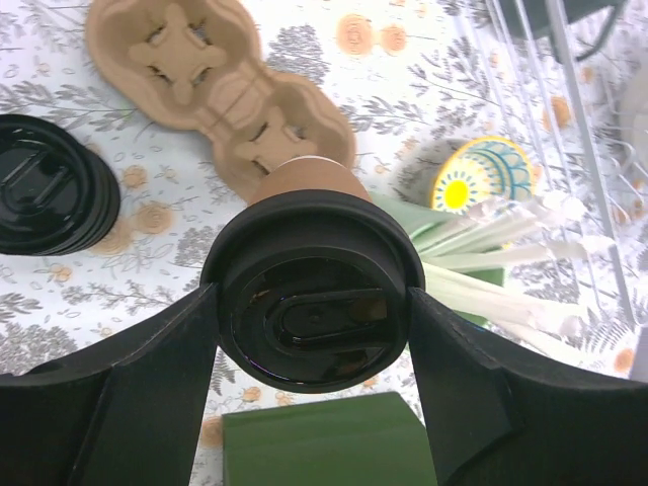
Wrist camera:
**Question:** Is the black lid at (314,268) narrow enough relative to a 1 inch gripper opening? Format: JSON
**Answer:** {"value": false}

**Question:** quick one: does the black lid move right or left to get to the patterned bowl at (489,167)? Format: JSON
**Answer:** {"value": "right"}

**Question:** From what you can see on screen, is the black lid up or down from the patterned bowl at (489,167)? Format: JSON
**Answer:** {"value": "down"}

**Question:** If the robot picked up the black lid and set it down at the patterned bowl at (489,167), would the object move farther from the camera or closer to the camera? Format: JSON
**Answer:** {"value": "farther"}

